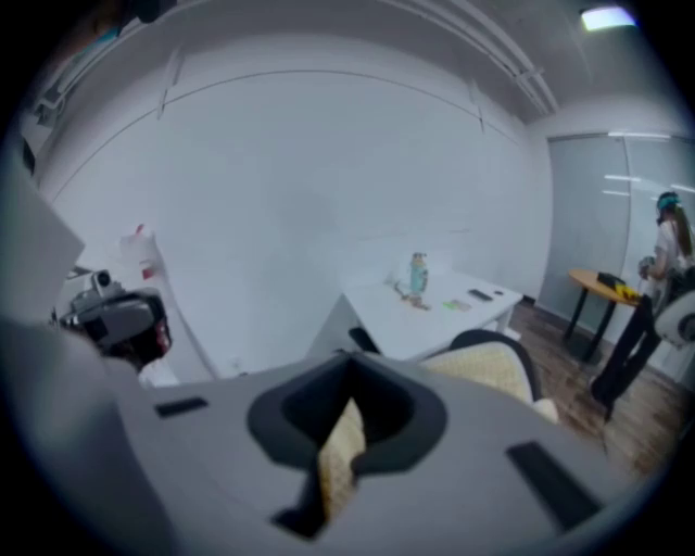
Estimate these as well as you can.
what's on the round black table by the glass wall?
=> The tabletop is wood-coloured, not black; black and yellow items are on it.
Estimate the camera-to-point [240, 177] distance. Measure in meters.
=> 0.695 meters
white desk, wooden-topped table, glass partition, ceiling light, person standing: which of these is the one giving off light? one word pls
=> Light
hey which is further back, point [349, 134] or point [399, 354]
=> Point [349, 134]
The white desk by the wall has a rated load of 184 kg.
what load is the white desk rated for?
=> The white desk is rated for 184 kg.
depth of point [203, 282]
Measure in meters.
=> 0.772 meters
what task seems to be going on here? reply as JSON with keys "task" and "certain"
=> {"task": "unclear, gripper is facing a white desk with a few small items on it", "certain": false}
